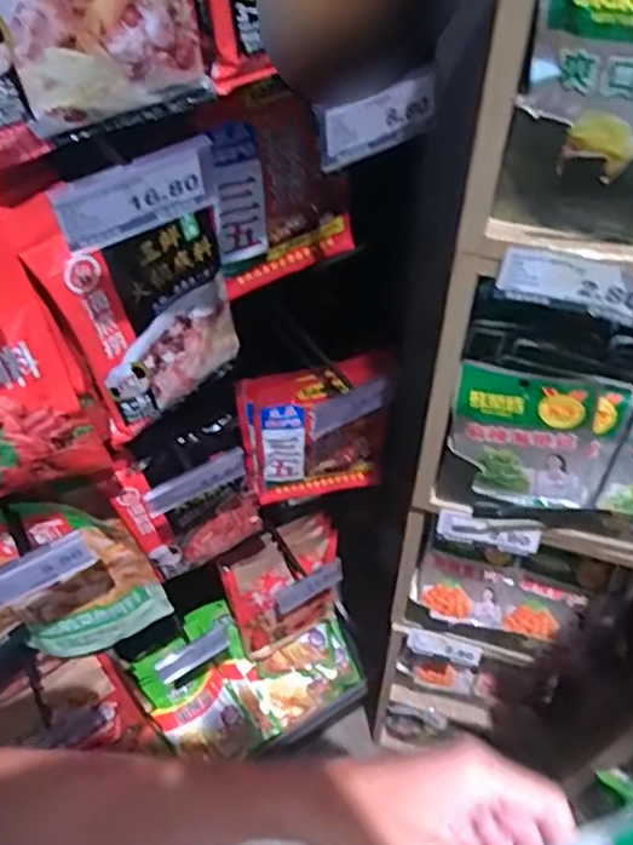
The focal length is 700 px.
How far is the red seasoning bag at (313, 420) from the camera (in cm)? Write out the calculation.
Endpoints: (238, 422), (392, 392)
Real span ≈ 18.8 cm
Apparent span = √((392 - 238)² + (422 - 392)²) = 157 px
Distance from the camera = focal length · real span / apparent span = 700 · 18.8 / 157 = 83.8 cm
